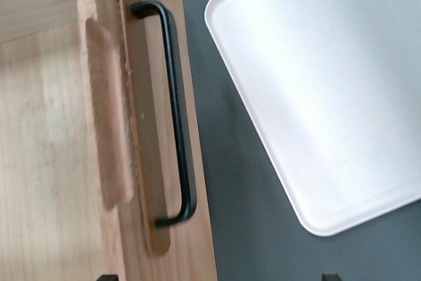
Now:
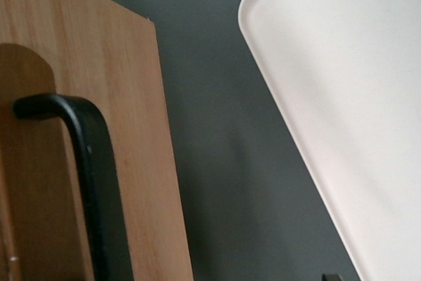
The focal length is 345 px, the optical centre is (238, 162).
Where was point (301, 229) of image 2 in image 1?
[247, 163]
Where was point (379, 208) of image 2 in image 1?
[298, 142]
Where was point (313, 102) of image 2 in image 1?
[254, 72]
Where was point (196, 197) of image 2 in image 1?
hidden
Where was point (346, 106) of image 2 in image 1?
[275, 74]
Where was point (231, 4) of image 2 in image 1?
[201, 8]
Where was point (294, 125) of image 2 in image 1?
[242, 88]
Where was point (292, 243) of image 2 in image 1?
[240, 174]
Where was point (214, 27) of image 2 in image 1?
[188, 23]
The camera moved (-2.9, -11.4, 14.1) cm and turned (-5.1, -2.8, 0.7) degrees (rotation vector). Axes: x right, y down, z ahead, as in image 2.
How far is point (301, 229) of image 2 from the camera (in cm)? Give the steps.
Same point in image 1: (247, 163)
Lens distortion: small
Without the rotation = (247, 163) rotated by (5.1, 2.8, -0.7) degrees = (264, 132)
Disparity in y = 132 - 229 = -97 px
Pixels from centre = 132 - 162 = -30 px
Depth = (focal length * move down - pixels from centre * move ahead) / disparity = (345 * (-11.4) - (-30) * 14.1) / (-97) = (-3933 - (-423)) / (-97) = -3510 / (-97) = 36.2 cm
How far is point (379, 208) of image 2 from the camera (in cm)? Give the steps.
Same point in image 1: (298, 142)
Lens distortion: small
Without the rotation = (298, 142) rotated by (5.1, 2.8, -0.7) degrees = (316, 110)
Disparity in y = 110 - 208 = -98 px
Pixels from centre = 110 - 162 = -52 px
Depth = (focal length * move down - pixels from centre * move ahead) / disparity = (345 * (-11.4) - (-52) * 14.1) / (-98) = (-3933 - (-733.2)) / (-98) = -3199.8 / (-98) = 32.7 cm
